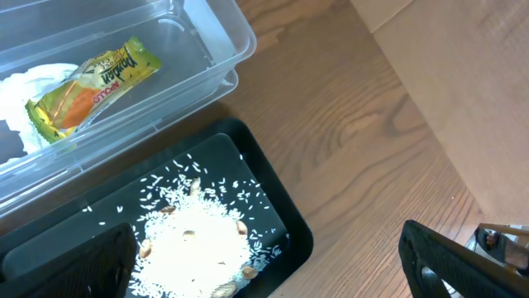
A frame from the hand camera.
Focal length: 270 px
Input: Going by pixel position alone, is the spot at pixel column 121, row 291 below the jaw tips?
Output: Yes
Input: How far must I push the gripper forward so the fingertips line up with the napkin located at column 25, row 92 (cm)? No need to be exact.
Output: About 17 centimeters
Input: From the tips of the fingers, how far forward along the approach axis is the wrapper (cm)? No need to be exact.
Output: About 19 centimeters
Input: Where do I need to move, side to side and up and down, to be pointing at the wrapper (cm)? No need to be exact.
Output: Left by 17 centimeters and up by 2 centimeters
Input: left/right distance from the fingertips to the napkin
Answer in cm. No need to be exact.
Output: Left by 21 centimeters
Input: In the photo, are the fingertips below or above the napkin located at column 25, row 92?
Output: Below
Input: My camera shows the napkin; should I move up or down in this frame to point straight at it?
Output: Up
